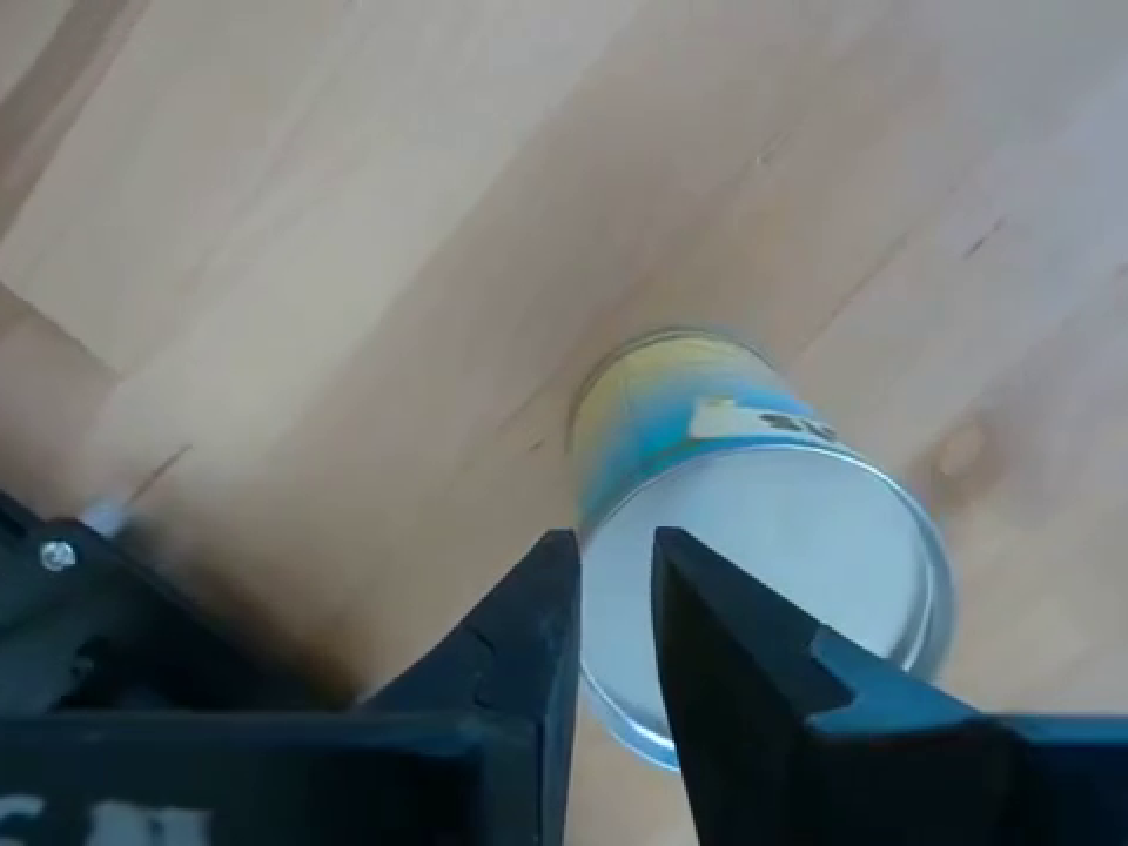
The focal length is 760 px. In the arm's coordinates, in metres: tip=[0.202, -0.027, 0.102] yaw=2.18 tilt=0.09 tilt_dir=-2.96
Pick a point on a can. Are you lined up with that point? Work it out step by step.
Can: pixel (710, 457)
Going straight down, the gripper lands at: (590, 499)
Error right in the picture ≈ 0.020 m
Error up in the picture ≈ 0.009 m
Picture right, in the arm's axes = (cos(yaw), sin(yaw)) = (cos(2.18), sin(2.18)) = (-0.572, 0.820)
Picture up, in the arm's axes = (-sin(yaw), cos(yaw)) = (-0.820, -0.572)
Move = error right * picture right + error up * picture up = 0.020 * (-0.572, 0.820) + 0.009 * (-0.820, -0.572) = (-0.019, 0.011) m
Target = tip + move = (0.202, -0.027) + (-0.019, 0.011) = (0.183, -0.016) m
Length of the move = sqrt((-0.019)^2 + 0.011^2) = 0.022 m
Lined up (within 0.02 m)? 0.022 >= 0.02, so no
